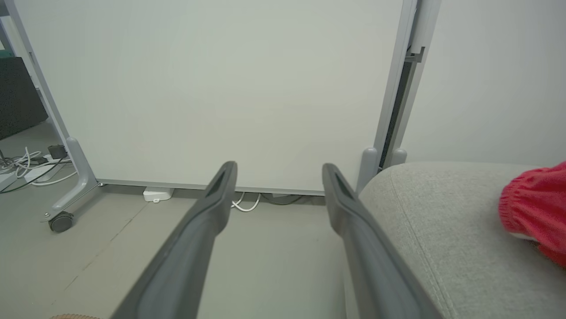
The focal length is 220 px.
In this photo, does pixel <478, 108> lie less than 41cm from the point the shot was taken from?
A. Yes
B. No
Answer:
B
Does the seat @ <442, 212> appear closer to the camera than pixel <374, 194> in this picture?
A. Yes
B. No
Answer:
A
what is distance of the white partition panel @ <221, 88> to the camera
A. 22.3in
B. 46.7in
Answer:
A
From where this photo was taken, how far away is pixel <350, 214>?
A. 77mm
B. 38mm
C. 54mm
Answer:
A
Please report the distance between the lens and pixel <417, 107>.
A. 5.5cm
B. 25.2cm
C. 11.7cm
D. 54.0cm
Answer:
D
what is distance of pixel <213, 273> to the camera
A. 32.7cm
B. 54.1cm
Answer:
B
